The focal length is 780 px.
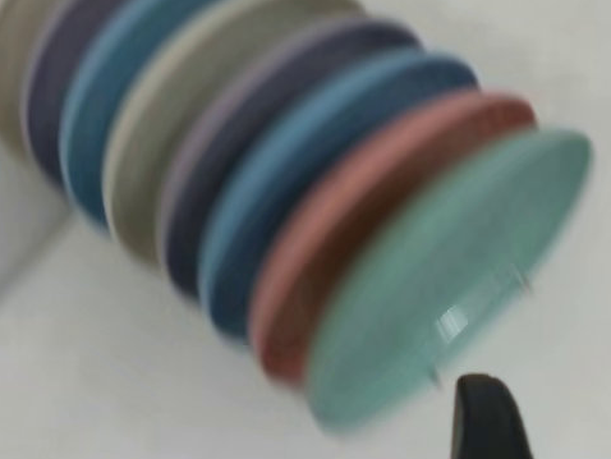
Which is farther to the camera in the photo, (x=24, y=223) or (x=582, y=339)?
(x=24, y=223)

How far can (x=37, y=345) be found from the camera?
56.6 cm

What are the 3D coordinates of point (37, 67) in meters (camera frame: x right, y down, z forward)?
(-0.133, -0.081, 0.401)

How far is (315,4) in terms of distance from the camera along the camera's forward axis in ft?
1.312

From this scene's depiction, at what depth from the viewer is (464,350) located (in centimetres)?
49.3

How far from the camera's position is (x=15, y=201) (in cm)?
54.3

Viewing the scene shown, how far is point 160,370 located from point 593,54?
0.364 metres

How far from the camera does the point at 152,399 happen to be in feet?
1.751

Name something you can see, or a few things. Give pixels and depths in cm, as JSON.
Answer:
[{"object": "green plate", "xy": [453, 281], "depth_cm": 44.7}]

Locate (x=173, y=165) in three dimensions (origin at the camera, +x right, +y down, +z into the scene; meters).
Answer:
(-0.062, -0.030, 0.374)

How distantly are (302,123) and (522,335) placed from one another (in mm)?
228

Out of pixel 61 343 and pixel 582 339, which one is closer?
pixel 582 339

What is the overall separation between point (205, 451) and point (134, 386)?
0.068 meters

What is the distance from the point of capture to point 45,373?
558 mm

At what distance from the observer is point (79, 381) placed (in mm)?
550

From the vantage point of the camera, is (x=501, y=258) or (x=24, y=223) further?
(x=24, y=223)

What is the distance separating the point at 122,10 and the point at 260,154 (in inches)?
3.94

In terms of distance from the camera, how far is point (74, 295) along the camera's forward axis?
57.2 cm
